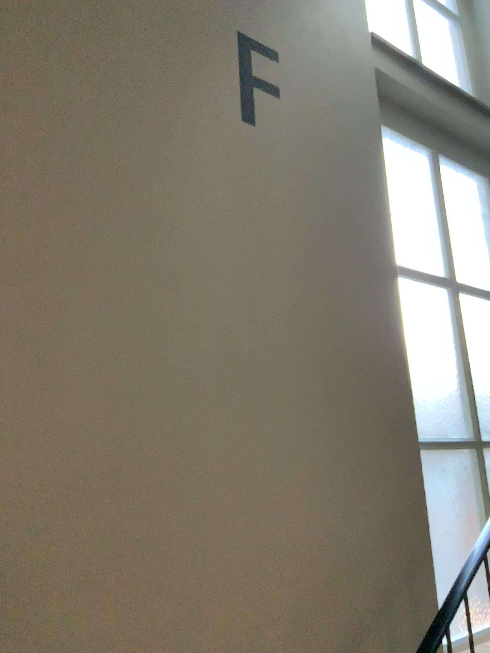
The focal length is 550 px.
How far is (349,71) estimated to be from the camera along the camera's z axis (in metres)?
2.55

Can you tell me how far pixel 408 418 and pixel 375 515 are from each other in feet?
1.44

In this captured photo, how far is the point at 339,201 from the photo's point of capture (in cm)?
227

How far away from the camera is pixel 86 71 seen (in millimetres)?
1660

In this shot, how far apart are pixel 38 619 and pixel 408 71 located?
3061 millimetres

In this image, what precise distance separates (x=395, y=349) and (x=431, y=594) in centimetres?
93

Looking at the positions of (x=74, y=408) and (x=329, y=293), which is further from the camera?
(x=329, y=293)

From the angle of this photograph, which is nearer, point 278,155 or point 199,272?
point 199,272

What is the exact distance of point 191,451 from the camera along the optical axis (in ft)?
5.16

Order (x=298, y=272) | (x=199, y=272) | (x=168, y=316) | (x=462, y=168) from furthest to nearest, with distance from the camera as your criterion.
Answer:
1. (x=462, y=168)
2. (x=298, y=272)
3. (x=199, y=272)
4. (x=168, y=316)

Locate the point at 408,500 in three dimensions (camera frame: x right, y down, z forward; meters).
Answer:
(0.63, 0.69, 2.10)

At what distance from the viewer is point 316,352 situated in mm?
1965

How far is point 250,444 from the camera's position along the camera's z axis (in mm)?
1704

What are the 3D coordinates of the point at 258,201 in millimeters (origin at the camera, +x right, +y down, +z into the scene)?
(50, -426, 1981)

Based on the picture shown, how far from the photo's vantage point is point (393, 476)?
207 cm

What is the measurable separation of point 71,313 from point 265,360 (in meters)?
0.66

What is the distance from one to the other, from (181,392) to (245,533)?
0.45 meters

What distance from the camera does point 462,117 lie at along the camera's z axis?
333 cm

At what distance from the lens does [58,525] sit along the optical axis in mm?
1303

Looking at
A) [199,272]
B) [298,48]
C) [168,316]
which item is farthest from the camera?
[298,48]

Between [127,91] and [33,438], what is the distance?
1098 millimetres

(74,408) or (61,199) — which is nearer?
(74,408)

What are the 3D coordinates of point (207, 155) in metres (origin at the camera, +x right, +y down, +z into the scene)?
(-0.13, -0.56, 1.88)
